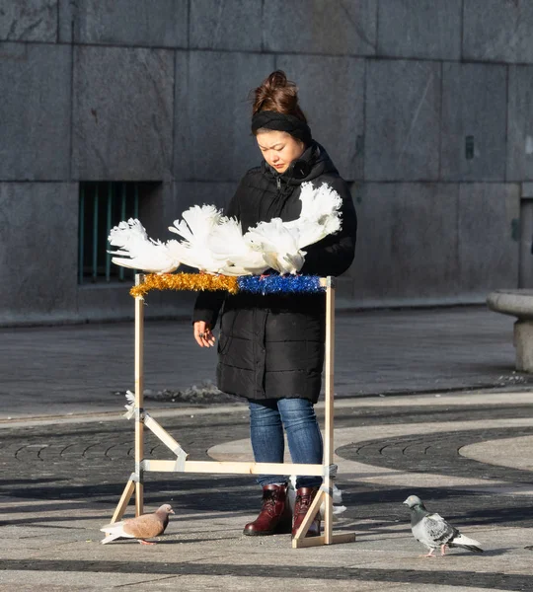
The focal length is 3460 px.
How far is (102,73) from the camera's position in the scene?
130 feet

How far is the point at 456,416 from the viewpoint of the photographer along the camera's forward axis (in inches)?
944

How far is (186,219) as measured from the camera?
45.5 ft

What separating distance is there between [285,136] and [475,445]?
7.20 meters

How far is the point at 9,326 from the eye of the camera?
38344 millimetres

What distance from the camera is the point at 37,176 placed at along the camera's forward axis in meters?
38.6

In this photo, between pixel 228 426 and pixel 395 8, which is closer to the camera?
pixel 228 426

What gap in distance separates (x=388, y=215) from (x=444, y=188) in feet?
5.66

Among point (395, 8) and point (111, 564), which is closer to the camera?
point (111, 564)

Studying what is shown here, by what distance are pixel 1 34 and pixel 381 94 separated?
8.54 meters

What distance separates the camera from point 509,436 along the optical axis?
71.3ft

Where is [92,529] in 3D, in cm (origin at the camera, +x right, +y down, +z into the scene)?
(-72, 97, 1434)

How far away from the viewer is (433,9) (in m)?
46.1

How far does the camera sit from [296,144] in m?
13.9

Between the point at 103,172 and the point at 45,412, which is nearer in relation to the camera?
the point at 45,412

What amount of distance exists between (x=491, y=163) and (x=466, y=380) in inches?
748

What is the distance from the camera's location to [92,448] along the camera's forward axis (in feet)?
66.8

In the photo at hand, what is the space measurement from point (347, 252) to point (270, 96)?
28.5 inches

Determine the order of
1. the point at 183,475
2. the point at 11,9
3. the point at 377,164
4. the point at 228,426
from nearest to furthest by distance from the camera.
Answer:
1. the point at 183,475
2. the point at 228,426
3. the point at 11,9
4. the point at 377,164

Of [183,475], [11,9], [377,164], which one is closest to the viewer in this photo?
[183,475]

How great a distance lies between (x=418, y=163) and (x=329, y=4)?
321 centimetres

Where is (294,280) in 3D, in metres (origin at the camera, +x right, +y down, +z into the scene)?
(0.11, -0.06, 13.46)

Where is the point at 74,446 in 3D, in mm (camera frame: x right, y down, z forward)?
(-1142, 895, 20547)
